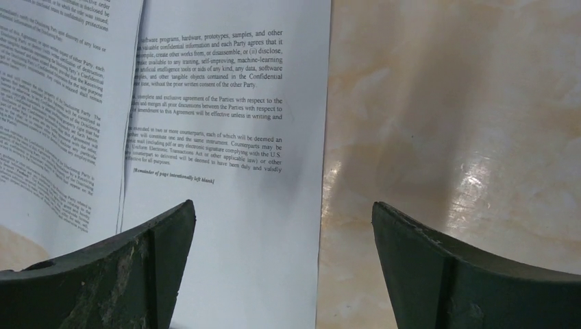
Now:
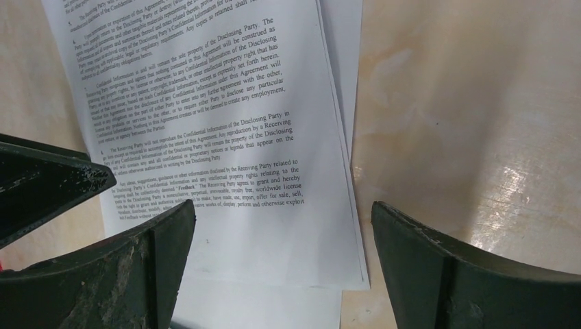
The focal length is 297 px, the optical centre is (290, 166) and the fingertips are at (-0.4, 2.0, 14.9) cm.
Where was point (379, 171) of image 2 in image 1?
[359, 178]
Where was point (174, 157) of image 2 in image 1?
[164, 150]
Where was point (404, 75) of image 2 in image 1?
[382, 91]
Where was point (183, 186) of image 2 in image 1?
[169, 179]
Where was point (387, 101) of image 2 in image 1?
[366, 114]
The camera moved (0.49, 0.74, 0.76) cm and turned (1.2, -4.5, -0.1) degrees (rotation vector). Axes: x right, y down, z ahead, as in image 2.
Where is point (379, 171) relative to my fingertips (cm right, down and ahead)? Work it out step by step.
Same point in image 1: (359, 178)
Lens distortion: small
With the camera's turn undone = (359, 178) rotated by (-1.2, 4.5, 0.1) degrees = (384, 185)
Shift in y = 185 - 171 = 14 px
Pixels from centre = 185 - 166 = 19 px
Depth = (focal length * move down - pixels from centre * move ahead) / shift = (297 * 0.74 - 19 * 0.76) / 14 = (219.78 - 14.44) / 14 = 205.34 / 14 = 14.7 cm
Right of the camera = (x - centre x) * depth / focal length = (379 - 290) * 14.7 / 297 = 4.4 cm
Down from the camera = (y - centre y) * depth / focal length = (171 - 166) * 14.7 / 297 = 0.2 cm
Offset = (right, down, depth) - fingertips = (4.4, 0.2, 14.7) - (-0.4, 2.0, 14.9) = (4.8, -1.8, -0.2) cm
Between the fingers? maybe
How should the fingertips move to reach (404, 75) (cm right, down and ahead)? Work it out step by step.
Same point in image 1: (382, 91)
Lens distortion: small
With the camera's turn undone = (382, 91) rotated by (-1.2, 4.5, 0.1) degrees = (408, 96)
Shift in y = 96 - 75 = 21 px
Pixels from centre = 96 - 166 = -70 px
Depth = (focal length * move down - pixels from centre * move ahead) / shift = (297 * 0.74 - (-70) * 0.76) / 21 = (219.78 - (-53.2)) / 21 = 272.98 / 21 = 13.0 cm
Right of the camera = (x - centre x) * depth / focal length = (404 - 290) * 13.0 / 297 = 5.0 cm
Down from the camera = (y - centre y) * depth / focal length = (75 - 166) * 13.0 / 297 = -4.0 cm
Offset = (right, down, depth) - fingertips = (5.0, -4.0, 13.0) - (-0.4, 2.0, 14.9) = (5.4, -6.0, -1.9) cm
Between the fingers? no
